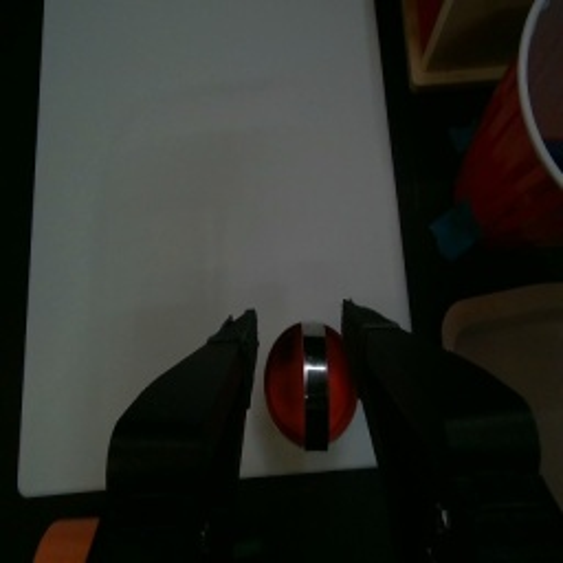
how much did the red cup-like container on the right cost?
I can't tell its price from a photo.
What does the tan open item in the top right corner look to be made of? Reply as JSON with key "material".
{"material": "wood"}
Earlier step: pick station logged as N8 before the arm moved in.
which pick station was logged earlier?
Station N8
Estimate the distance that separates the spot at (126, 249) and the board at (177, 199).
0.043 m
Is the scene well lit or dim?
It's dim, with the surroundings falling into near black.
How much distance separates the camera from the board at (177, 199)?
0.237 m
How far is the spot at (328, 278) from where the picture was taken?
0.223 m
